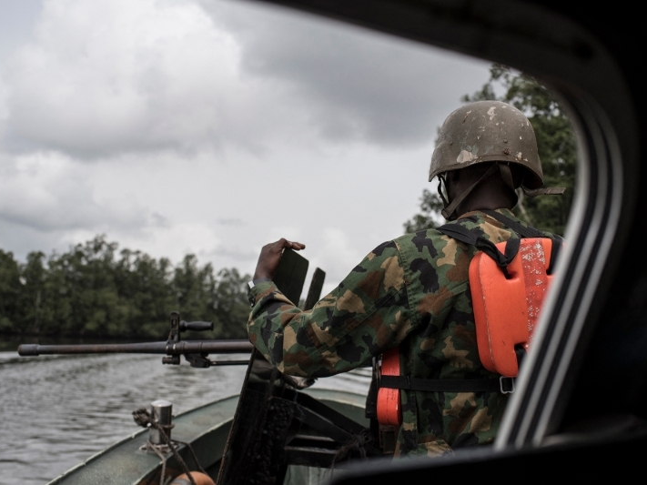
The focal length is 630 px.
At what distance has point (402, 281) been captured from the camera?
2486 mm

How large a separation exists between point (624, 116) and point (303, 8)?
56 centimetres

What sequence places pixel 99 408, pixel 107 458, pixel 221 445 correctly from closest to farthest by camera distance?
pixel 107 458, pixel 221 445, pixel 99 408

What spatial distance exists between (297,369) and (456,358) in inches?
25.4

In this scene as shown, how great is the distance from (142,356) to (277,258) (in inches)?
1536

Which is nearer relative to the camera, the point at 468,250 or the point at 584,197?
the point at 584,197

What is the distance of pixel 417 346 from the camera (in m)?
2.51

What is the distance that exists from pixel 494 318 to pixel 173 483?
10.4ft

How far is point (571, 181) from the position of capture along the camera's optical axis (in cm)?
2981

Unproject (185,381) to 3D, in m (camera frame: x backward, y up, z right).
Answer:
(-24.51, -5.38, -5.34)

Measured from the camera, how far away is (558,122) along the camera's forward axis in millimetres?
30240

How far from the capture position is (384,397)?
8.52 ft

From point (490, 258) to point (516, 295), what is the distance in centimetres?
17

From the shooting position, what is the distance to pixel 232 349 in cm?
441

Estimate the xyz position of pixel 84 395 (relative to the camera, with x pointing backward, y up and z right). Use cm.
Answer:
(-1835, -442, -691)

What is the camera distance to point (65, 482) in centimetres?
433

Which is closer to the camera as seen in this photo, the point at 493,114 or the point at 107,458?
the point at 493,114

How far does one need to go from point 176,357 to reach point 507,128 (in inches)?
124

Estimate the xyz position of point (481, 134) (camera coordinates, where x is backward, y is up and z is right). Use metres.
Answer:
(-2.93, 0.50, 0.73)

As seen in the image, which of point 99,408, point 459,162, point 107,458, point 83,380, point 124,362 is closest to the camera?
point 459,162

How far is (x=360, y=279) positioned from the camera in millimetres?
2479

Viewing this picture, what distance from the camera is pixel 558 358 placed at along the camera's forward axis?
112 cm

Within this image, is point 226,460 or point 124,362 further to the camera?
point 124,362
